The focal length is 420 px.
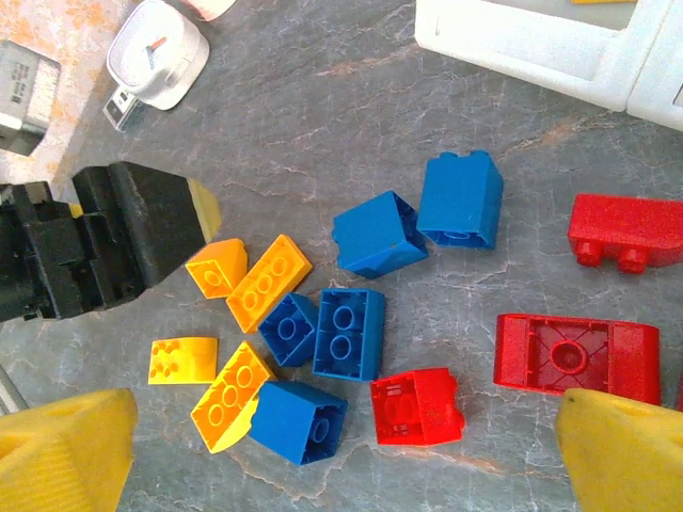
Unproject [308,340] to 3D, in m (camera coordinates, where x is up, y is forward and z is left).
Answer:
(-0.050, 0.237, 0.021)

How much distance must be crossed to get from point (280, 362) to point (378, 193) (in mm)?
119

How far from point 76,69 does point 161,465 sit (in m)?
0.535

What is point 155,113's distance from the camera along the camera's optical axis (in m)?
0.442

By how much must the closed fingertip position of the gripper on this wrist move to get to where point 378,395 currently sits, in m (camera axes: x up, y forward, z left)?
(-0.040, 0.127, -0.017)

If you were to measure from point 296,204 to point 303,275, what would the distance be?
0.058 meters

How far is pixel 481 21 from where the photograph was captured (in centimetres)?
20.7

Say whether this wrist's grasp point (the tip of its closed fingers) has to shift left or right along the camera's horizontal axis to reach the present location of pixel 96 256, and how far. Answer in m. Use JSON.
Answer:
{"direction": "left", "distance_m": 0.110}

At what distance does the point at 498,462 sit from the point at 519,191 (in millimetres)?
133

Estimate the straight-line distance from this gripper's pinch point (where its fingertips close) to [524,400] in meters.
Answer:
0.132

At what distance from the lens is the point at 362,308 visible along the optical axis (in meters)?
0.234

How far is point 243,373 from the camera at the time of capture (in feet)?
0.855

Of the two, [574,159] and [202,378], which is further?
[202,378]

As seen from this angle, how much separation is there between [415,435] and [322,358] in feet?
0.211

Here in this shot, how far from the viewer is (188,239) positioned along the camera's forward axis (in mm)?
210

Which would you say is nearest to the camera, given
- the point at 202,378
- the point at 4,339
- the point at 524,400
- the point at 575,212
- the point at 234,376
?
the point at 575,212

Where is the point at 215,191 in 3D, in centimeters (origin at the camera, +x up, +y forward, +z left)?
(5.2, 35.3, 11.1)

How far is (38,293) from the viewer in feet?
0.620

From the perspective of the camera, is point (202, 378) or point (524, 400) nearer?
point (524, 400)

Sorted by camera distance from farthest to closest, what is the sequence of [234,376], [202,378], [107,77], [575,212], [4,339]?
[107,77] → [4,339] → [202,378] → [234,376] → [575,212]

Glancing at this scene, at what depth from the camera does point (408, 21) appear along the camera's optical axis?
0.287m

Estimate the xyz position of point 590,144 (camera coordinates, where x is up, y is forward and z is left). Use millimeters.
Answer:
(53, 204, -121)

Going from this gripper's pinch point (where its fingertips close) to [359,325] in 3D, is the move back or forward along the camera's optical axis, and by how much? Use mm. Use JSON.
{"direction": "forward", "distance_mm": 134}

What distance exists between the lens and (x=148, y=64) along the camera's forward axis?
40.3 cm

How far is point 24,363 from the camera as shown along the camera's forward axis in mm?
457

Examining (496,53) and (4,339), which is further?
(4,339)

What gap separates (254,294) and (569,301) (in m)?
0.191
